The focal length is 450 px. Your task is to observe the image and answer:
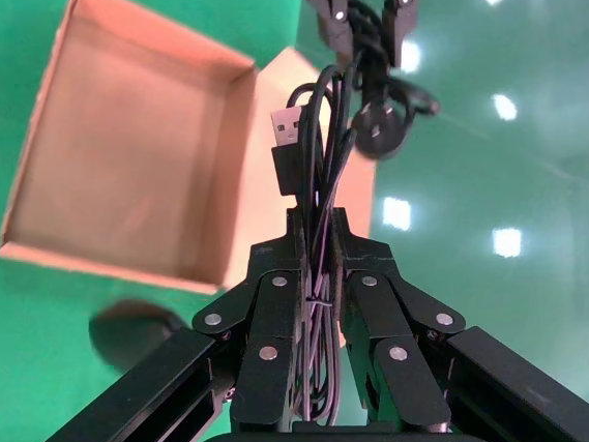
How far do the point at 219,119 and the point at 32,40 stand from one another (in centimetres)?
18.4

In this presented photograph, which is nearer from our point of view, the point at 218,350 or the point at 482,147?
the point at 218,350

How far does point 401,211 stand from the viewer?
24.69 inches

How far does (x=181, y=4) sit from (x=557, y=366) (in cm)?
83.2

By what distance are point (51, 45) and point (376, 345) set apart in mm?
428

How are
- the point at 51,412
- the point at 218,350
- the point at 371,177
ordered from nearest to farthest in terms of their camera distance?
the point at 218,350, the point at 51,412, the point at 371,177

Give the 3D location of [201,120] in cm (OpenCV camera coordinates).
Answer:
(-9.8, -10.5, 47.2)

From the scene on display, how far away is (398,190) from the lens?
629mm

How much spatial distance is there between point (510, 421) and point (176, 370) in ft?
0.210

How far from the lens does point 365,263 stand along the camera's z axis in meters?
0.123

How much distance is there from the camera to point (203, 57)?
458 mm

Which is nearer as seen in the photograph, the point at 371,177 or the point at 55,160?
the point at 55,160

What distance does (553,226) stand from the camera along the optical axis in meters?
0.860

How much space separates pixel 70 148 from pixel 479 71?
27.16 inches

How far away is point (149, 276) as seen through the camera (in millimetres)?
379

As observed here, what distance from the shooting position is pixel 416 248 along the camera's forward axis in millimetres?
634

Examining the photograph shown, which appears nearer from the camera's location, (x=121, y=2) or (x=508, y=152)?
(x=121, y=2)

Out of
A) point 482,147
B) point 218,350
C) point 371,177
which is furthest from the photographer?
point 482,147

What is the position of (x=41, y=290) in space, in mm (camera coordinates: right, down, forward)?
(-208, 57, 369)

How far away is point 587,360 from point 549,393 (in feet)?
3.168

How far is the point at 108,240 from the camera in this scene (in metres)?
0.403

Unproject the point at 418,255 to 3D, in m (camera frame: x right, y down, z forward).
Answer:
(0.174, 0.048, 0.634)

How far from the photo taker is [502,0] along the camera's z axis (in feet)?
2.884
